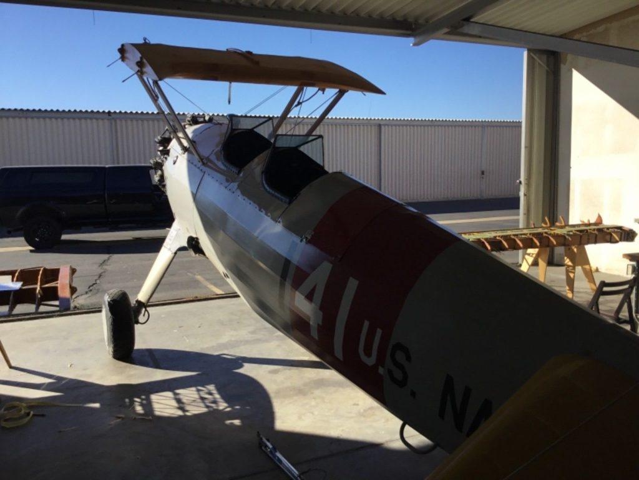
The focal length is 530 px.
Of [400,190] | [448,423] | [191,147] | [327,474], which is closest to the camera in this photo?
[448,423]

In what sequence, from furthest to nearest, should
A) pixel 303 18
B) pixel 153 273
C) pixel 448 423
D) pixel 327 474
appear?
pixel 303 18 → pixel 153 273 → pixel 327 474 → pixel 448 423

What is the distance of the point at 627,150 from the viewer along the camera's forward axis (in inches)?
386

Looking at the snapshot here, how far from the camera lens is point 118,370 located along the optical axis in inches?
225

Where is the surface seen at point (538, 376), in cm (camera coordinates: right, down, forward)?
(81, 50, 194)

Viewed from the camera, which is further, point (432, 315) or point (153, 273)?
point (153, 273)

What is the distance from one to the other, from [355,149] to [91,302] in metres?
19.8

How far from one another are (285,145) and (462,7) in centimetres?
525

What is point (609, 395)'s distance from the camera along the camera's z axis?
172 cm

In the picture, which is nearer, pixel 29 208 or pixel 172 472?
pixel 172 472

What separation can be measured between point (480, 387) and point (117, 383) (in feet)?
14.1

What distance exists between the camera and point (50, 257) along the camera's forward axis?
13172 mm

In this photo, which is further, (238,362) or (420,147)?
(420,147)

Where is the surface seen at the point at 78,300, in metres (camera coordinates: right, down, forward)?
(-4.02, 1.02, 8.80)

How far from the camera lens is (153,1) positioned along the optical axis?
7.24 m

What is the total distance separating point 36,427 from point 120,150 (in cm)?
1975

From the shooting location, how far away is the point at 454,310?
95.2 inches

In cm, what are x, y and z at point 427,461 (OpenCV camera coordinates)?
(80, 163, 388)

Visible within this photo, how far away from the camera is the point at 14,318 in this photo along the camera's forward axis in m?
7.62

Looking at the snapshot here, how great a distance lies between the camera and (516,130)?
3078 centimetres

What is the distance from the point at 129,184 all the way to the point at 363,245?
46.1 feet

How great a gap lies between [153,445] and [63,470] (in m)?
0.64

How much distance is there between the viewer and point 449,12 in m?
8.41
